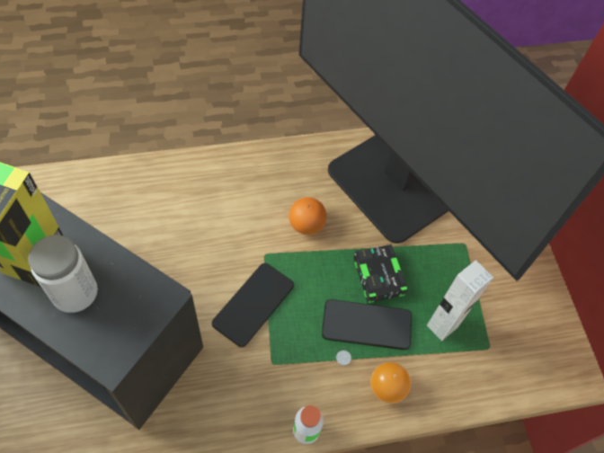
The jar seen at (63, 273) closer than 2 meters to the lens? Answer yes or no.
Answer:
Yes.
distance camera the bottle seen at (307, 424)
Use meters.
Answer:
0.973 meters.
Which is the far one, the box seen at (4, 215) or the phone seen at (253, 305)?
Answer:
The phone.
